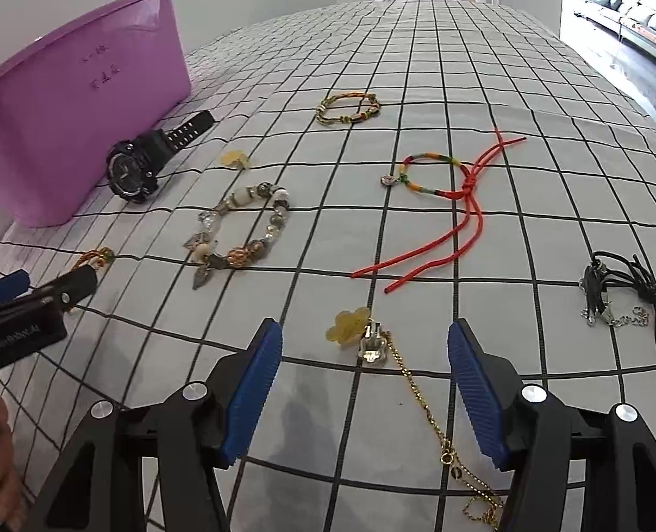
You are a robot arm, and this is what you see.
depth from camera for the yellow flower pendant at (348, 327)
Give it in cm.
13.1
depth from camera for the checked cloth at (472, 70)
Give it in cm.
30.0
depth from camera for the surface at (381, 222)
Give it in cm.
17.6
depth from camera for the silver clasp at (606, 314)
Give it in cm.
11.0
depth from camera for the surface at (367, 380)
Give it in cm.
12.5
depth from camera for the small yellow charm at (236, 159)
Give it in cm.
24.8
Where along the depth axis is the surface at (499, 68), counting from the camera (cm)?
29.7
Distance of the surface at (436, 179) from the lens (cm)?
18.9
